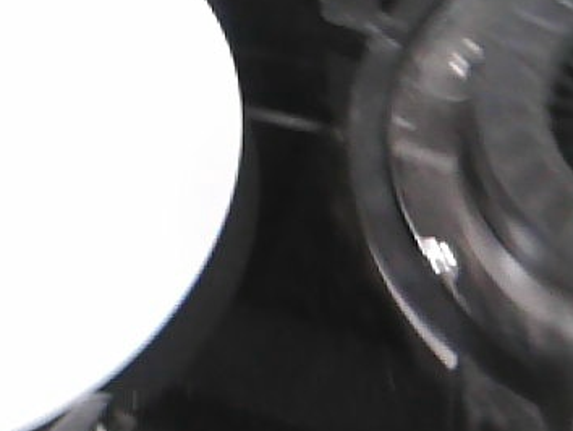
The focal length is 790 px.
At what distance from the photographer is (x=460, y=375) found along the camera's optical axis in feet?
0.725

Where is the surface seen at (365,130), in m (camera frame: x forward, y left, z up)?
(0.248, -0.024, 0.026)

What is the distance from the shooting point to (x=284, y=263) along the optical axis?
245mm

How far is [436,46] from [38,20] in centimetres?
13.7

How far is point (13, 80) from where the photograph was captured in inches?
10.74

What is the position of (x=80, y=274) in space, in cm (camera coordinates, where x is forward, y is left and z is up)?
(24.2, 6.3, -1.8)

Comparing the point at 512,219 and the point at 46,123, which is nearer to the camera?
the point at 512,219

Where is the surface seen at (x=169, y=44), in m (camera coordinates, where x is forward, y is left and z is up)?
(0.260, 0.038, 0.055)

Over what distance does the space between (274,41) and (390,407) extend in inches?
5.08

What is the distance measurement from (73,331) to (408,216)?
105 mm

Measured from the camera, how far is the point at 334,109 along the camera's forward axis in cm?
26.4

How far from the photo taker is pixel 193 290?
0.244 m

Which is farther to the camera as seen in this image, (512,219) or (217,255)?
(217,255)

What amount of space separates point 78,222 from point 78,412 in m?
0.153

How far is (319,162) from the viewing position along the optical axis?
25.7 cm

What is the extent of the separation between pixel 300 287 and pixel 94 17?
0.119 m

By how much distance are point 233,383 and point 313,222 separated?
5.5 centimetres

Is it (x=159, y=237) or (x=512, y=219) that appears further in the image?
(x=159, y=237)

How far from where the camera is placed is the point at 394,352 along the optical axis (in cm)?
23.1

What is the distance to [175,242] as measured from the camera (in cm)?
23.6

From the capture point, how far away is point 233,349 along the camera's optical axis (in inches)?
9.29
